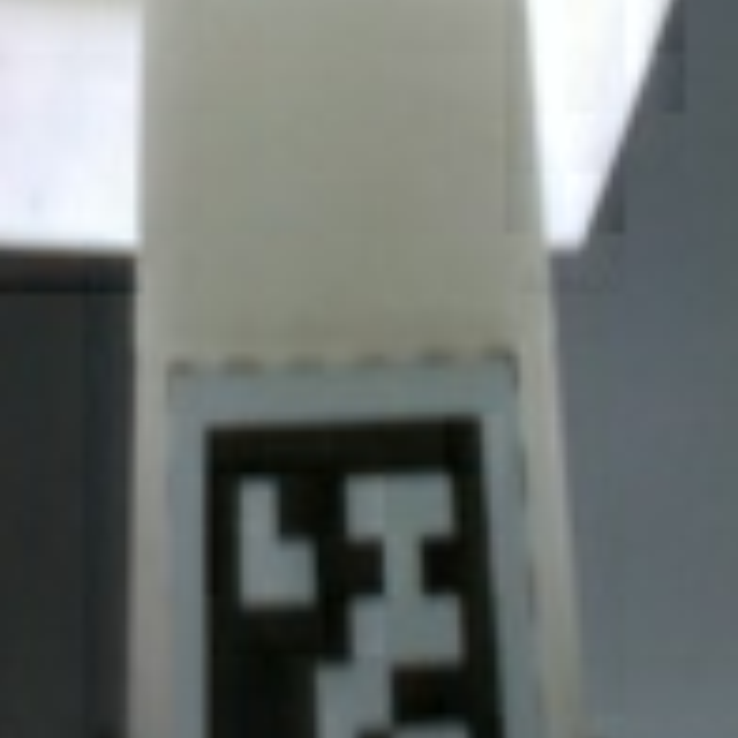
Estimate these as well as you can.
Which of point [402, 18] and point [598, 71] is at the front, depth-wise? Point [402, 18]
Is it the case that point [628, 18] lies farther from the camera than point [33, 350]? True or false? False
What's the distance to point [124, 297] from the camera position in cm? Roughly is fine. 21 centimeters
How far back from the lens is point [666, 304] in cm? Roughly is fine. 23 centimeters
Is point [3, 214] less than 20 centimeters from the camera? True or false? True
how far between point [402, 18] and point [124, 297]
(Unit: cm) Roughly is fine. 13 centimeters
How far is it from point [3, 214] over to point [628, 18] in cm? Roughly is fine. 8 centimeters
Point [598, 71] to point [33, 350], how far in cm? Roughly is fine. 11 centimeters
